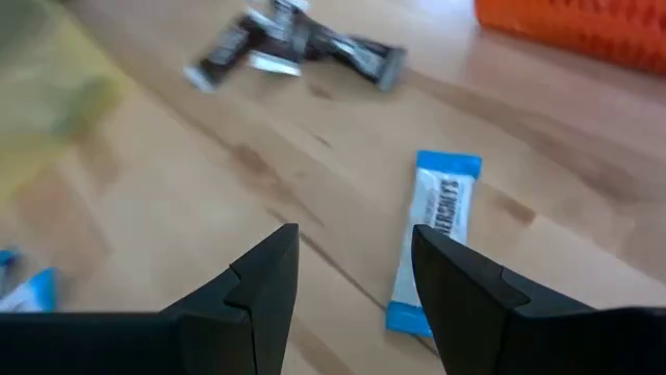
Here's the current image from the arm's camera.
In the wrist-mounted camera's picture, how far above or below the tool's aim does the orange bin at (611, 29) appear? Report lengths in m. Up by 0.071 m
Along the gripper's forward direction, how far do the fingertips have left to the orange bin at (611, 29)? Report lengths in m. Around 0.093 m
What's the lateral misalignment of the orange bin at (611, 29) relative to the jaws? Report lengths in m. Right by 0.134 m
